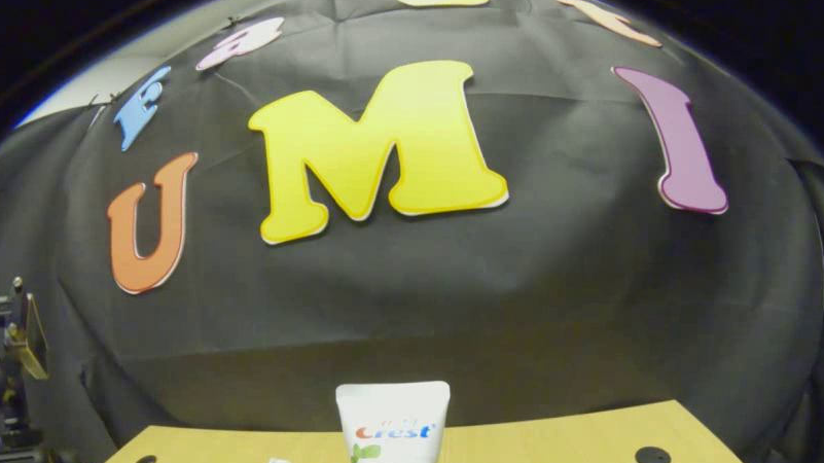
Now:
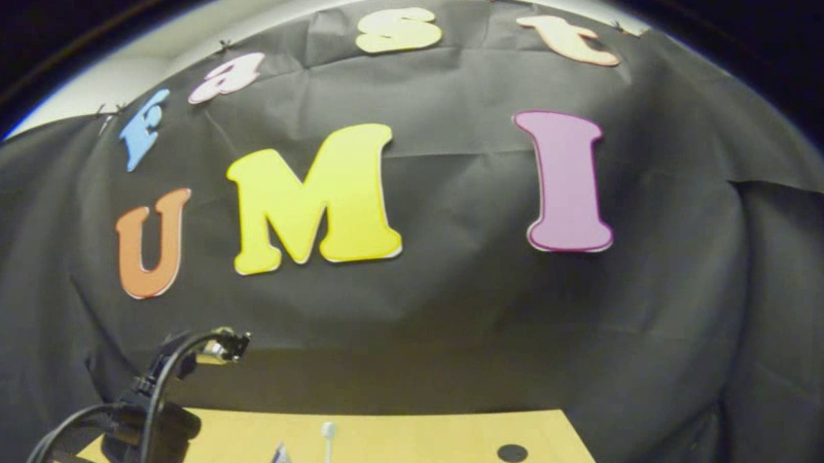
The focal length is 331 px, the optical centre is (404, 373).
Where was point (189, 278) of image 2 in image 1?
[198, 258]
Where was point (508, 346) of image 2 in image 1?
[636, 325]
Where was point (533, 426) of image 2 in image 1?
[661, 423]
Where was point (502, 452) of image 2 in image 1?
[640, 457]
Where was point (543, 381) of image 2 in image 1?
[664, 367]
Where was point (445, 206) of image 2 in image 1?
[558, 149]
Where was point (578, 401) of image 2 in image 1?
[694, 389]
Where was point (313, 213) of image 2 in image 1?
[375, 154]
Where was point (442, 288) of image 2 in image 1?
[565, 250]
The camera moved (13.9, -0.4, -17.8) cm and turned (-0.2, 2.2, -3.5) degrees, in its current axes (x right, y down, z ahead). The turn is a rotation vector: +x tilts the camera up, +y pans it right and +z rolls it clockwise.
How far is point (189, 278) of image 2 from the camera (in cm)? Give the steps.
Same point in image 1: (198, 258)
Lens distortion: too large to triangulate
Depth: about 64.4 cm
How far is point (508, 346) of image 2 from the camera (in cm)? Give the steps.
Same point in image 1: (636, 325)
Lens distortion: too large to triangulate
Depth: about 59.1 cm
